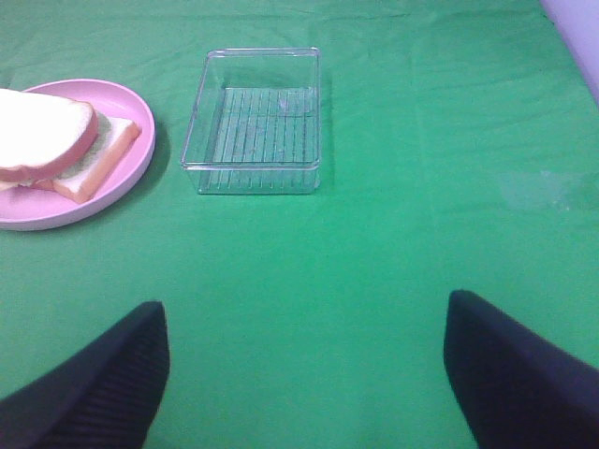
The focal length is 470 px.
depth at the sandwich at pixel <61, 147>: 0.44 meters
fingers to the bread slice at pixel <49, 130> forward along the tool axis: 0.36 meters
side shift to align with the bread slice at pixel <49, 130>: left: 0.24 meters
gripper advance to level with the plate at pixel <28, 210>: 0.33 meters
